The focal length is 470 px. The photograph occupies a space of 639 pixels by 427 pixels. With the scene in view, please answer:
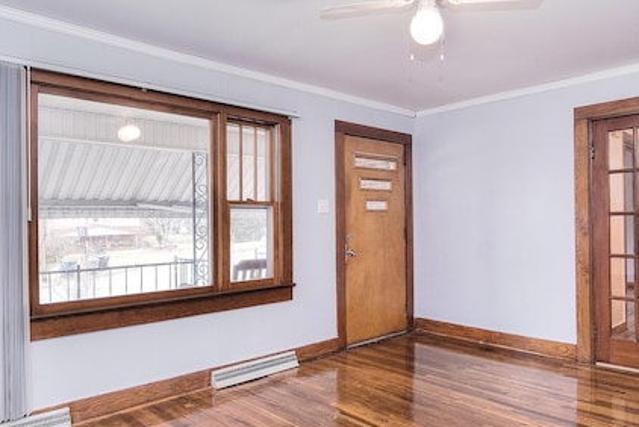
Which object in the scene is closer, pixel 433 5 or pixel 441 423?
pixel 433 5

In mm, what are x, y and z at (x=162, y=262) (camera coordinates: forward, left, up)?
(3693, 1200, -381)

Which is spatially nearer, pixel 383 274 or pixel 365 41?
pixel 365 41

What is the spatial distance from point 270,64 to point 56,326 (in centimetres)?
241

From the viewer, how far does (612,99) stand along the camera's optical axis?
3.94m

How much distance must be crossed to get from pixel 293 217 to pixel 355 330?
4.60 ft

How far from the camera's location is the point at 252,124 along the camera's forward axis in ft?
13.4

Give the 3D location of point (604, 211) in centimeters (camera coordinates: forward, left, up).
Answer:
(400, -247, 2)

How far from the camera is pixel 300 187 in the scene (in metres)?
4.36

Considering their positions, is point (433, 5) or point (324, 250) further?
point (324, 250)

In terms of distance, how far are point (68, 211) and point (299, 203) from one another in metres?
1.85

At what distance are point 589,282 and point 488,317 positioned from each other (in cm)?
105

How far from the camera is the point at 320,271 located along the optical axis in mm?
4502

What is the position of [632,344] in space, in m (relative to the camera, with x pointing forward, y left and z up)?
(3.83, -2.61, -1.10)

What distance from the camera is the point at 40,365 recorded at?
295 cm

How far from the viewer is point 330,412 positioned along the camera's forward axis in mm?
3132

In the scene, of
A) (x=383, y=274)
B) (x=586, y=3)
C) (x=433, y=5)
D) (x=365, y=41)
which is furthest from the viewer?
(x=383, y=274)

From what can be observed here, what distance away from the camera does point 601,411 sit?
9.94 feet

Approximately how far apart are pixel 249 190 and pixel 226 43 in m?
1.19

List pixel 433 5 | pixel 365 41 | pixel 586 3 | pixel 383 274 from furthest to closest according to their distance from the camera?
pixel 383 274
pixel 365 41
pixel 586 3
pixel 433 5

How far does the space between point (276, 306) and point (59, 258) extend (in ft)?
5.65

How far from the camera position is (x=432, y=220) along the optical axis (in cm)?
528

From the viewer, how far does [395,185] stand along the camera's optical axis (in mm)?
5248
